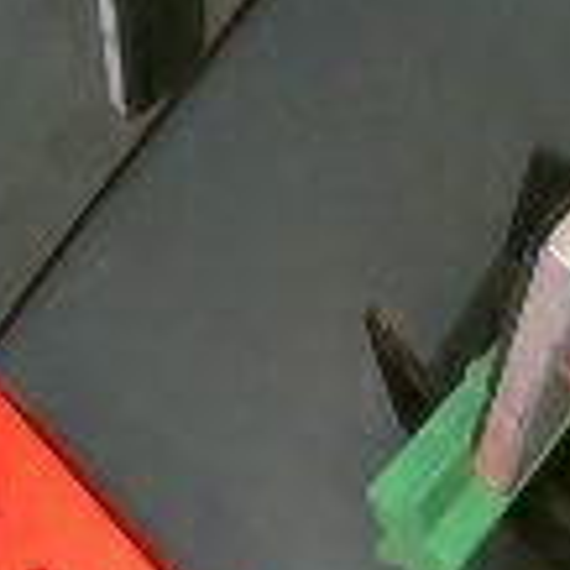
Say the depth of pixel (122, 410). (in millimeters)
425 mm.

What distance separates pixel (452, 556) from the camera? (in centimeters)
24.4 cm.

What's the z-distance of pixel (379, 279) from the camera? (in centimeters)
40.8 cm.

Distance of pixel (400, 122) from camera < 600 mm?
Yep.

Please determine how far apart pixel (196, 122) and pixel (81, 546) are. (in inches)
8.4 in.

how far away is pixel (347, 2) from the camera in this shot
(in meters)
0.484 m.

